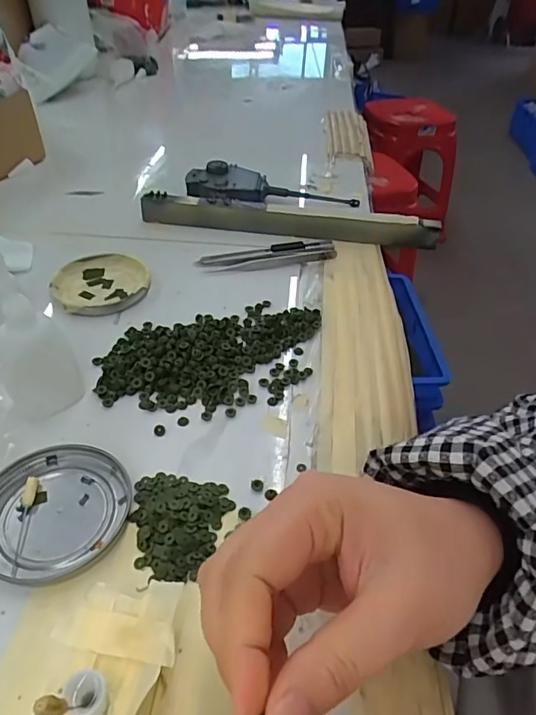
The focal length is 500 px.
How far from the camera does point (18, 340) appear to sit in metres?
0.293

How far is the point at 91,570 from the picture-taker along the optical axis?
0.824 ft

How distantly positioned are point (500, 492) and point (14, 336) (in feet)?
0.871

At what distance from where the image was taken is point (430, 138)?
6.209ft

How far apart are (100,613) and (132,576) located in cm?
4.5

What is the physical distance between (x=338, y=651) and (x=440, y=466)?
9.6 centimetres

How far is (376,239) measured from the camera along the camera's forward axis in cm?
49.5

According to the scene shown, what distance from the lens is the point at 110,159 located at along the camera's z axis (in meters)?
0.952

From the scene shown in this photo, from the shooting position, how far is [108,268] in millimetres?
450

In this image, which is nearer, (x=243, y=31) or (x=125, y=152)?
(x=125, y=152)

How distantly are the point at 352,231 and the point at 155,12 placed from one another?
38.92 inches

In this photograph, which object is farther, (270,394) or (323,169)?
(323,169)

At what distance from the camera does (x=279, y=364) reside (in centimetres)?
36.3

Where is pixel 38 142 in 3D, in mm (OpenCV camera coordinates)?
(-284, -267, 620)

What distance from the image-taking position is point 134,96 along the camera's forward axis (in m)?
0.981

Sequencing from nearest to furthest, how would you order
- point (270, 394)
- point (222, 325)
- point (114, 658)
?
point (114, 658) < point (270, 394) < point (222, 325)

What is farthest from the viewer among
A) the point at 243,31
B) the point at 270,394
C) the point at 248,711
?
the point at 243,31

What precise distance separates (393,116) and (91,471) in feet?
6.277

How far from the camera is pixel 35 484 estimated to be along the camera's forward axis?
0.920 ft

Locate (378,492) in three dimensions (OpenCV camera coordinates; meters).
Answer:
(0.042, 0.051, 0.189)

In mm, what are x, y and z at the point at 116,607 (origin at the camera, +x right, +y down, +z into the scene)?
(-62, 103, 207)

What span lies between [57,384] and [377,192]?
1.229m

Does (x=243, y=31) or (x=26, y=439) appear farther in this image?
(x=243, y=31)
